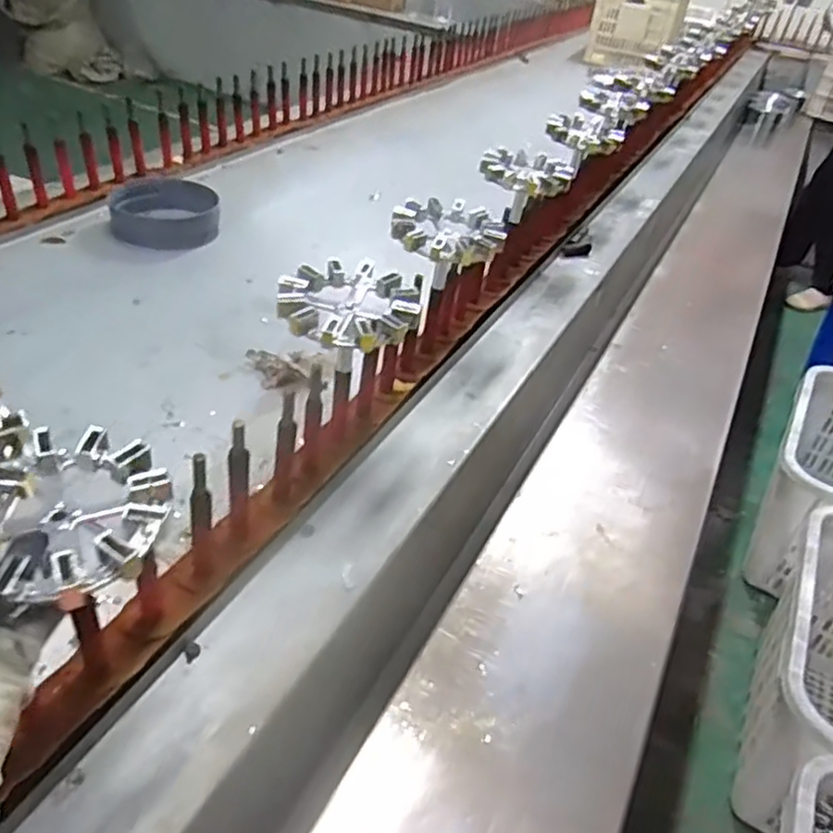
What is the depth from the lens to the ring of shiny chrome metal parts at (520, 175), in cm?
97.2
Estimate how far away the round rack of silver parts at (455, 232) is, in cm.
78.8
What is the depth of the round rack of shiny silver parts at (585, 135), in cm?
114.0
